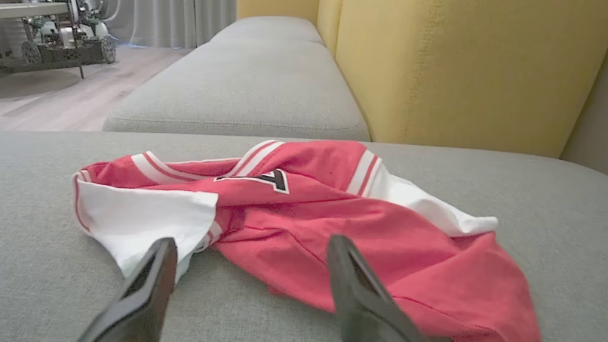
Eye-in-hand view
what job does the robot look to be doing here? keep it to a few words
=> picking up or folding clothing
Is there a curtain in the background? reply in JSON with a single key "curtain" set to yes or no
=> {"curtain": "yes"}
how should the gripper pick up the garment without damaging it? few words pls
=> pinch a fold gently, lift slowly
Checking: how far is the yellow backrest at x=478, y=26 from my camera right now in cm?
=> 61.6 centimetres.
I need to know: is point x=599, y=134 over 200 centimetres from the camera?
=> No.
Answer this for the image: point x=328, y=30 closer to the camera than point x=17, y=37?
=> Yes.
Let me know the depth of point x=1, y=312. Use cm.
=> 22.6 centimetres.
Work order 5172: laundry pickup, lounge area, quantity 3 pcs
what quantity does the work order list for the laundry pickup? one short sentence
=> The work order lists 3 pcs.
